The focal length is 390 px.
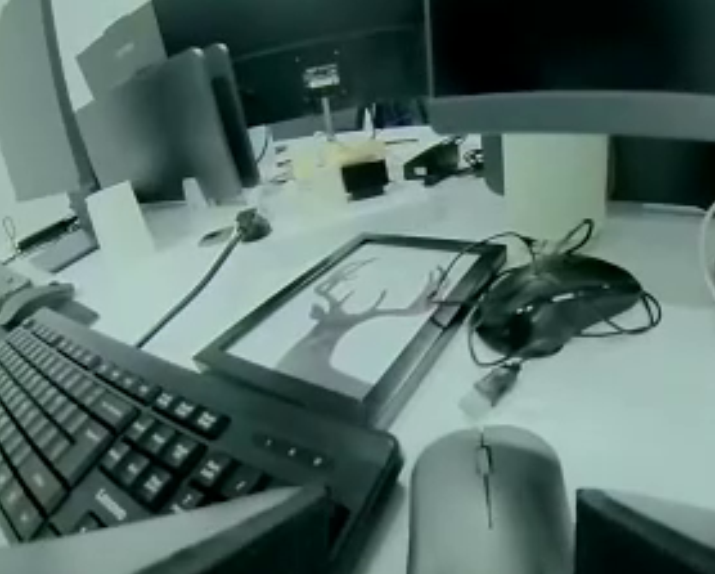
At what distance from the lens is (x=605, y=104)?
114 millimetres

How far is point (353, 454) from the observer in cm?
15.7

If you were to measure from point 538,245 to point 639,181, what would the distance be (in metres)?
0.14

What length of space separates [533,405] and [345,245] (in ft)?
0.79

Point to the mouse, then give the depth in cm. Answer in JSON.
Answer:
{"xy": [489, 554], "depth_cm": 10.0}

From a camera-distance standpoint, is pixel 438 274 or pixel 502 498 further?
pixel 438 274

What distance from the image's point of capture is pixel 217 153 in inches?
24.07

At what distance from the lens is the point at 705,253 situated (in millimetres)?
233

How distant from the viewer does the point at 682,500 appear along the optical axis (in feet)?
0.35

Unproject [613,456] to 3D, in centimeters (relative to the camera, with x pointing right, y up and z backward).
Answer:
(10.7, -7.5, -13.5)

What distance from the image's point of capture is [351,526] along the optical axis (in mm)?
131

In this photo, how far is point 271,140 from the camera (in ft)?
2.87

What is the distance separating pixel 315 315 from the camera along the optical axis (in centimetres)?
28.5

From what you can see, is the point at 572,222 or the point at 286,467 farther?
the point at 572,222

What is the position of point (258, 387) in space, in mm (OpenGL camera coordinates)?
(-57, -56, -222)

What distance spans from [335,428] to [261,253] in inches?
10.19

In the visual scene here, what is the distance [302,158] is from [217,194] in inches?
6.33
